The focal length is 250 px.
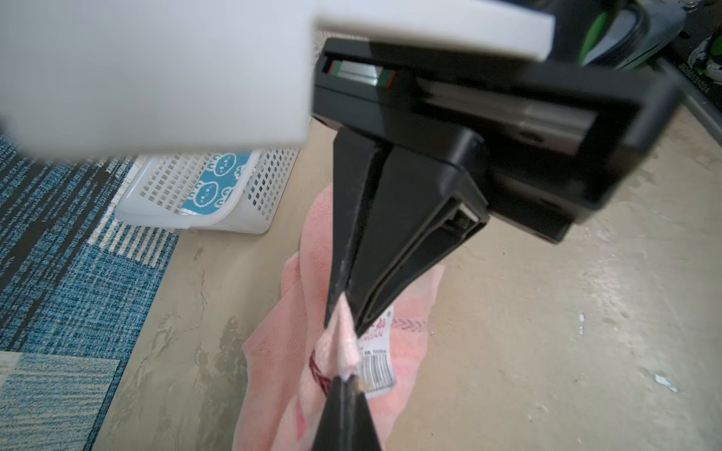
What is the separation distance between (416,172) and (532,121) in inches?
1.13

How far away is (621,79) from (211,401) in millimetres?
398

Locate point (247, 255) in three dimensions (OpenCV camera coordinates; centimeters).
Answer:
(-15.0, 5.4, 38.6)

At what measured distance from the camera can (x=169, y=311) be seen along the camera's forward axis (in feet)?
1.298

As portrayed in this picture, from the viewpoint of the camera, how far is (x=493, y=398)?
204 millimetres

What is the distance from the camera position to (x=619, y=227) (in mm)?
225

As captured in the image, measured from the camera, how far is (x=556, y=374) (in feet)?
0.646

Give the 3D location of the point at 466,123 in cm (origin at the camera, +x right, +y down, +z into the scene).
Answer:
(3.6, -2.6, 7.5)

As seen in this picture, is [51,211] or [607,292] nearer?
[607,292]

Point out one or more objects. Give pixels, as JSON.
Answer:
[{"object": "cloth", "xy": [273, 371]}]

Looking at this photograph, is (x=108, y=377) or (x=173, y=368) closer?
(x=173, y=368)

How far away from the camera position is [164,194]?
445 millimetres

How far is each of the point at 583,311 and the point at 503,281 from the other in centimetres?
5.8

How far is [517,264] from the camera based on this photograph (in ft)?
0.795

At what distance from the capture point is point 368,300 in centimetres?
10.4

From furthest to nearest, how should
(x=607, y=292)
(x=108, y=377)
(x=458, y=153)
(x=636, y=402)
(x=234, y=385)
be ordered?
(x=108, y=377) → (x=234, y=385) → (x=607, y=292) → (x=636, y=402) → (x=458, y=153)

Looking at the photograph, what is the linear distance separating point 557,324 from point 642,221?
11.6cm

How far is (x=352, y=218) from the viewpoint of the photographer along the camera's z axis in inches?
3.59
